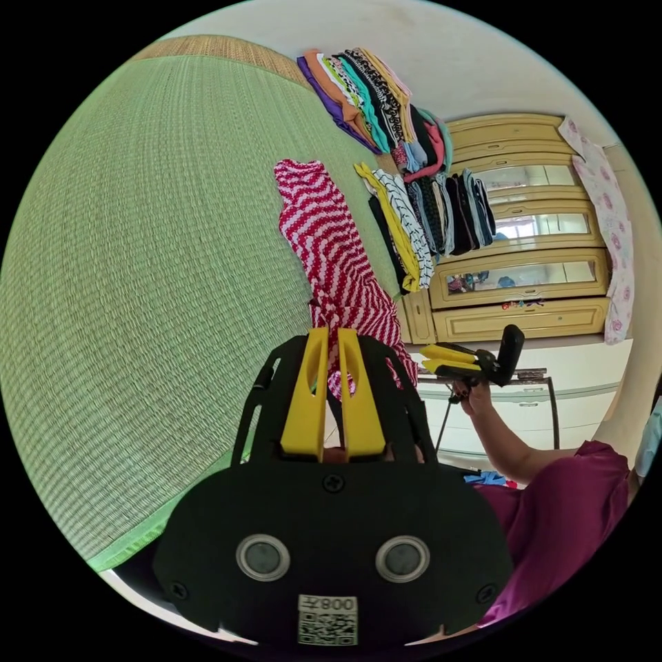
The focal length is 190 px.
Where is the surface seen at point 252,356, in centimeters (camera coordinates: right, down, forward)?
(-11.7, 2.7, 26.9)

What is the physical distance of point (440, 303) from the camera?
80.48 inches

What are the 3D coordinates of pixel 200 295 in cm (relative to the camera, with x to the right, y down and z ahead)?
(-17.5, -5.5, 21.8)

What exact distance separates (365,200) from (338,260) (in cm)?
38.7

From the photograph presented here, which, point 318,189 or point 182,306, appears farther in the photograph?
point 318,189

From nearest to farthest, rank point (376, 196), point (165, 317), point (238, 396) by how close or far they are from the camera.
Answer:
point (165, 317)
point (238, 396)
point (376, 196)

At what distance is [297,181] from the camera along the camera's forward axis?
30.4cm

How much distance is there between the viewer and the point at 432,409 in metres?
2.70

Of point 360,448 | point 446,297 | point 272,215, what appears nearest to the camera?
point 360,448

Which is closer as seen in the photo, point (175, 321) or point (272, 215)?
point (175, 321)

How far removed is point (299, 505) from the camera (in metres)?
0.04

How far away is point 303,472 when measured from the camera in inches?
1.98

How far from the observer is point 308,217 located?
0.34 m

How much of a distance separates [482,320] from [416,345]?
918 mm

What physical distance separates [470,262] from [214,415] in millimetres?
2350

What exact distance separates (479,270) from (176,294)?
7.779ft

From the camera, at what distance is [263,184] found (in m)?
0.29

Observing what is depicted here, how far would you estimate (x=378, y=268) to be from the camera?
1.968 feet

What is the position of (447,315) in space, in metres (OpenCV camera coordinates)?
(1.351, -0.259, 2.065)

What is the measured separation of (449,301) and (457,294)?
5.00 inches

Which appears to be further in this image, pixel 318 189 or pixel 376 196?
pixel 376 196

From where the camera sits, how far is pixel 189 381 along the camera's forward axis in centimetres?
19.7

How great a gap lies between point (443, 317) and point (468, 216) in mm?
1288
